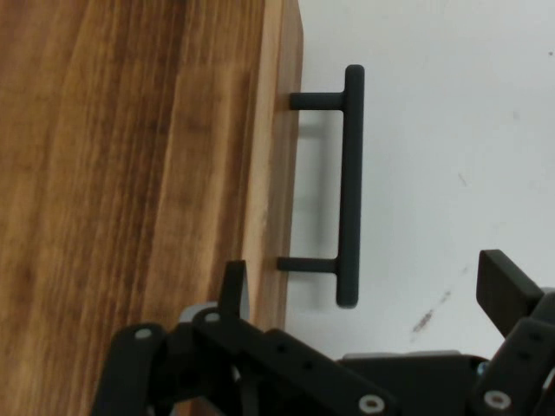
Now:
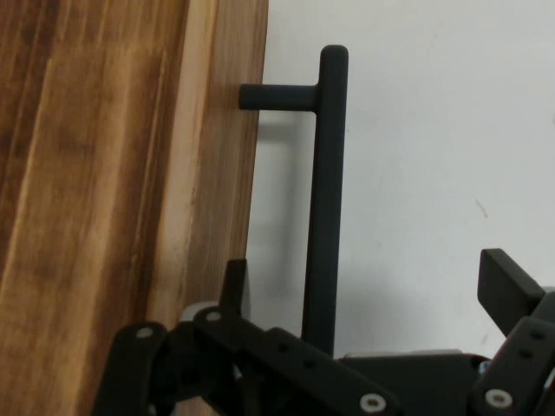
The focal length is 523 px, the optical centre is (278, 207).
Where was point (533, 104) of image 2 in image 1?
[498, 106]
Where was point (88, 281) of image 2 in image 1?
[213, 207]
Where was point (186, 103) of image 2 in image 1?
[263, 102]
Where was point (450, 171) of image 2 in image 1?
[438, 154]
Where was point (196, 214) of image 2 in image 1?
[271, 172]
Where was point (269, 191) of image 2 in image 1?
[306, 172]
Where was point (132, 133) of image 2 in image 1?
[233, 120]
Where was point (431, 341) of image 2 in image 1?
[427, 273]
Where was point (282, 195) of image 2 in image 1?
[316, 175]
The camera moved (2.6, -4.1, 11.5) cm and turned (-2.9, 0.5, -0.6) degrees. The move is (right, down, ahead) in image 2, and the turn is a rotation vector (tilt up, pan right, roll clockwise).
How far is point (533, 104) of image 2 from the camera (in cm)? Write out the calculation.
Match in image 1: (498, 106)
Lens distortion: small
Without the rotation = (498, 106) rotated by (2.9, -0.5, 0.6) degrees = (496, 81)
Disparity in x = 496 − 533 = -37 px
Pixels from centre = 496 − 278 = 218 px
Depth = (focal length × move right − pixels from centre × move ahead) / disparity = (523 × 2.6 − 218 × 11.5) / (-37) = (1359.8 − 2507) / (-37) = -1147.2 / (-37) = 31.0 cm
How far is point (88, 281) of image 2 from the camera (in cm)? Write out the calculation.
Match in image 1: (213, 207)
Lens distortion: small
Without the rotation = (213, 207) rotated by (2.9, -0.5, 0.6) degrees = (208, 180)
Disparity in x = 208 − 88 = 120 px
Pixels from centre = 208 − 278 = -70 px
Depth = (focal length × move right − pixels from centre × move ahead) / disparity = (523 × 2.6 − (-70) × 11.5) / 120 = (1359.8 − (-805)) / 120 = 2164.8 / 120 = 18.0 cm
